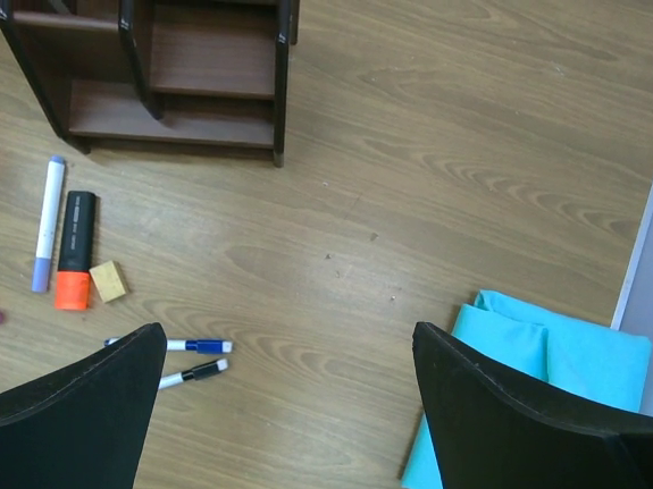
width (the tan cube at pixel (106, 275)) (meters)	0.025
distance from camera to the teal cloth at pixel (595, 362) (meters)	0.398
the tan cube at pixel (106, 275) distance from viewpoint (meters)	0.389
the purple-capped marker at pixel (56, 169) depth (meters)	0.395
